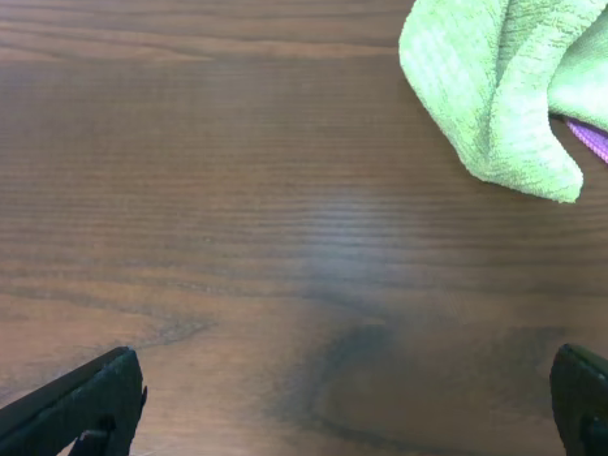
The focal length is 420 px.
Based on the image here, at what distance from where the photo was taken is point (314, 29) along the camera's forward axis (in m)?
0.296

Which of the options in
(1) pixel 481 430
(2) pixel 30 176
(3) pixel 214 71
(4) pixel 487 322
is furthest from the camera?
(3) pixel 214 71

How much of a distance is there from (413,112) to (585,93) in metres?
0.094

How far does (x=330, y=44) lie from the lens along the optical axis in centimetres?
28.7

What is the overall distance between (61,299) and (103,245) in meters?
0.031

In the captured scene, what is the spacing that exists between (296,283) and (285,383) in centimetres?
4.5

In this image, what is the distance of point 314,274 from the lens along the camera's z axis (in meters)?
0.204

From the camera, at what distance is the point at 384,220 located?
0.215 m

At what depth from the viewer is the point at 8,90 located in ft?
0.939

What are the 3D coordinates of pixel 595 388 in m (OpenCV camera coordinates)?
(0.055, 0.030, 0.075)

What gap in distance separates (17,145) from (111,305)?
12.9cm

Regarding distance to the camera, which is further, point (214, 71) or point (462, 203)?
point (214, 71)

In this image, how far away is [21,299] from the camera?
0.210 m

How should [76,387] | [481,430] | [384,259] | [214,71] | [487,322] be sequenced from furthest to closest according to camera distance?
1. [214,71]
2. [384,259]
3. [487,322]
4. [481,430]
5. [76,387]

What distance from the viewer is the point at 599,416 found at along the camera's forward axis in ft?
0.244

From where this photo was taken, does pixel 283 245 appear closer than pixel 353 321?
No

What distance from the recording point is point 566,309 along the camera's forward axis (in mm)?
183

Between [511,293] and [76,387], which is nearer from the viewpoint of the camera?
[76,387]

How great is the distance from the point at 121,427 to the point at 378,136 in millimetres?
196

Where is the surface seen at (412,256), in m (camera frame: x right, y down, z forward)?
(0.053, 0.014, 0.204)

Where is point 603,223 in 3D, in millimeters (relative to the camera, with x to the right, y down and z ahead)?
(154, -2, 203)

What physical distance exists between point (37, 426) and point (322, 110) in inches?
8.70

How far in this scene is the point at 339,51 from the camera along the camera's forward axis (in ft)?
0.930
